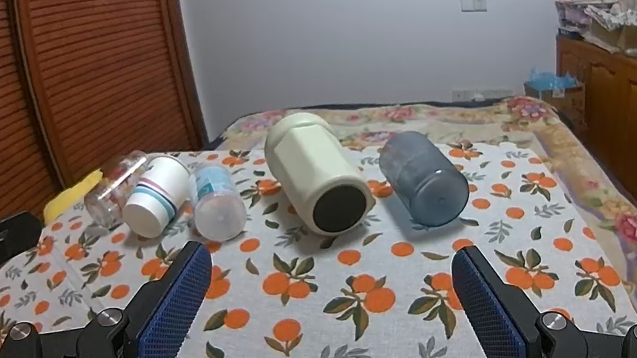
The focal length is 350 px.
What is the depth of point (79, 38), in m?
0.808
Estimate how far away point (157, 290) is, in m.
0.082
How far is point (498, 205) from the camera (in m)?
0.342
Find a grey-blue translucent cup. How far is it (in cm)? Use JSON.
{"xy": [424, 178], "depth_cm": 30.9}
